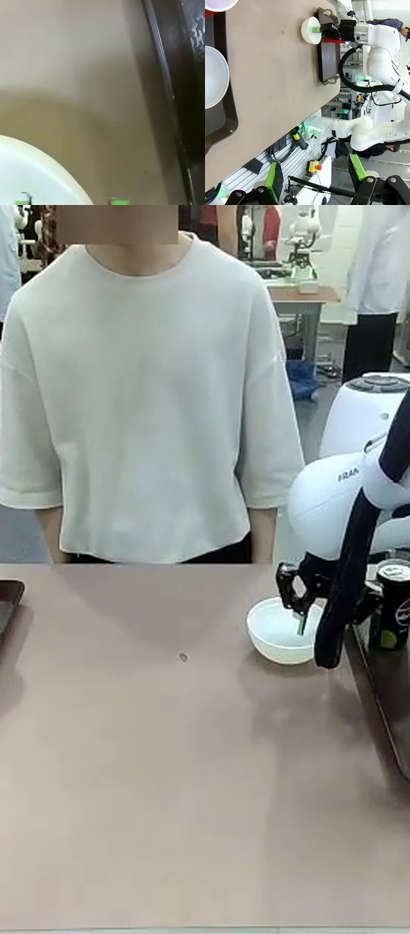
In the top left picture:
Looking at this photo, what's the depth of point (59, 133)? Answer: 17.5 cm.
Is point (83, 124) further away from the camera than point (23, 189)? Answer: Yes.
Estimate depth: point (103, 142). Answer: 17.5 cm.
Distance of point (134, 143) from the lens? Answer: 17.5 cm.
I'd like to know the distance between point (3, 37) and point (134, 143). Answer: 7.9 cm.
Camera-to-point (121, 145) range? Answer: 17.5 cm.
